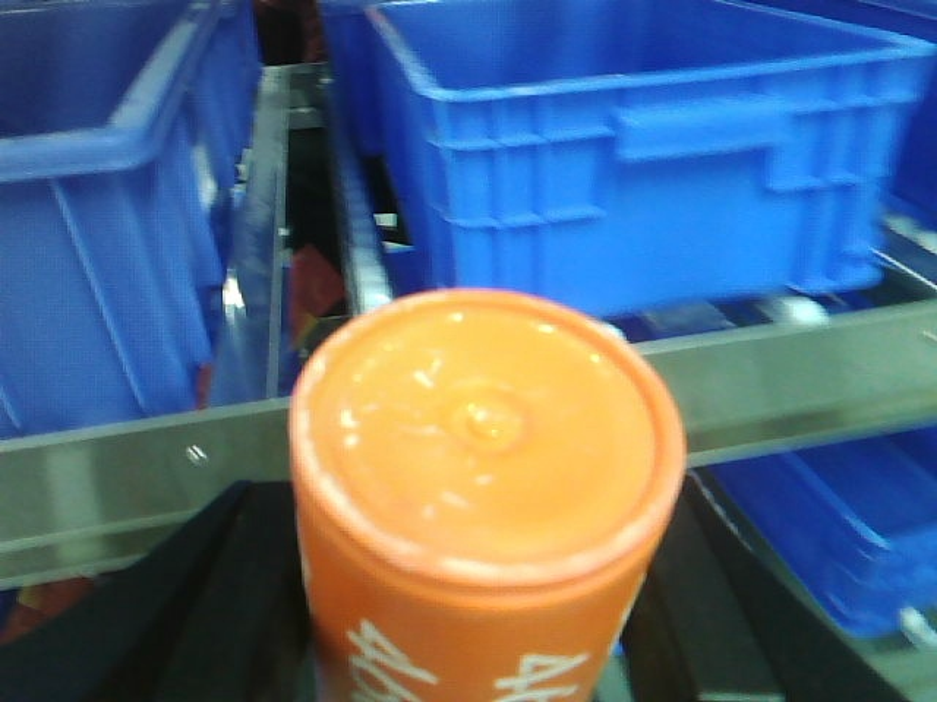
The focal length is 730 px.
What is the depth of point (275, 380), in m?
0.450
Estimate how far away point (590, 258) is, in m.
0.465
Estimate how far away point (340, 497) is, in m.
0.078
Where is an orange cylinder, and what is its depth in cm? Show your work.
Location: (489, 454)
Edges: (296, 495), (675, 495)
Size in the image = 675 - 296 = 379 px
True size: about 4.2 cm
Distance = focal length * true size / size in the image = 730 * 4.2 / 379 = 8.1 cm
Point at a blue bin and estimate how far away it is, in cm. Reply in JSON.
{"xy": [609, 157], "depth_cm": 42.6}
